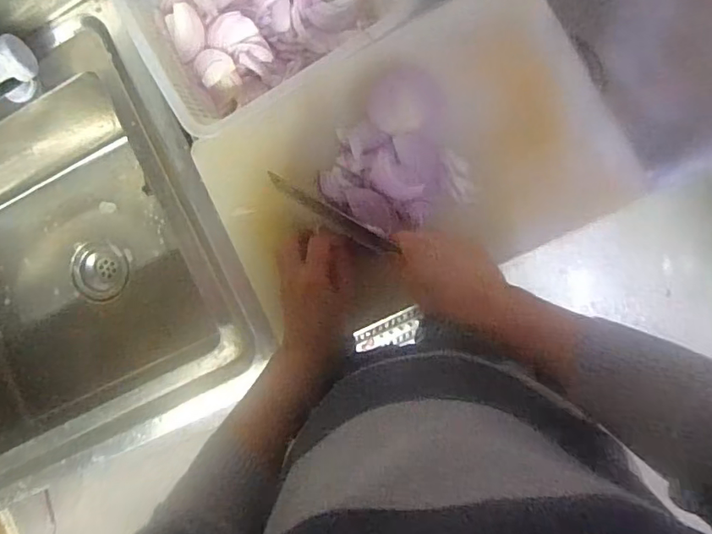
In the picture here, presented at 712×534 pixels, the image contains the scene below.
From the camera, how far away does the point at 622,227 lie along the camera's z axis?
1.331m

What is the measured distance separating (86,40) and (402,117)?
0.444 m

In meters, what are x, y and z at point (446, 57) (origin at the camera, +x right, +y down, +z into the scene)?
(0.109, -0.258, 0.640)

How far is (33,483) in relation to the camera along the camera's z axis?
2.157 feet

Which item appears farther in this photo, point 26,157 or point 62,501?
point 62,501

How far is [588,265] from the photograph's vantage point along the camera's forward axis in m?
1.374

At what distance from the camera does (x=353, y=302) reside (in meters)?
0.534

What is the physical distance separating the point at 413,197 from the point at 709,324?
3.568ft

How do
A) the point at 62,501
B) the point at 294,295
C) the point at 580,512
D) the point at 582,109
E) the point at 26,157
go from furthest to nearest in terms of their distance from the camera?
the point at 62,501, the point at 26,157, the point at 582,109, the point at 294,295, the point at 580,512

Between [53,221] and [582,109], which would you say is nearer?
[582,109]

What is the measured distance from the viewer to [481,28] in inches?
24.37

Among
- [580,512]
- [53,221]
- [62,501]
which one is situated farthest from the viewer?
[62,501]

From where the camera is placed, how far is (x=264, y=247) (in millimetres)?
632

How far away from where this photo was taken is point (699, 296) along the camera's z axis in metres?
1.349

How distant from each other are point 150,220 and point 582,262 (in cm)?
103.6

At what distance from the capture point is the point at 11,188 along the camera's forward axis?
84.8cm

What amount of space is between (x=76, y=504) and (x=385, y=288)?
134.5 cm

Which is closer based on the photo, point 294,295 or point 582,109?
point 294,295

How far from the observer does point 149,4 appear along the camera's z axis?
59.5 centimetres

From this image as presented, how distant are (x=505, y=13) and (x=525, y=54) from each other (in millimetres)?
52

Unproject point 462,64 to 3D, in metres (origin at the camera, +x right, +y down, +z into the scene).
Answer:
(0.127, -0.247, 0.639)

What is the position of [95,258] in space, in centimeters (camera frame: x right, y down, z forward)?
(-47.8, -1.6, 91.7)

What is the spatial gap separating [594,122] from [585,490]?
41.3cm
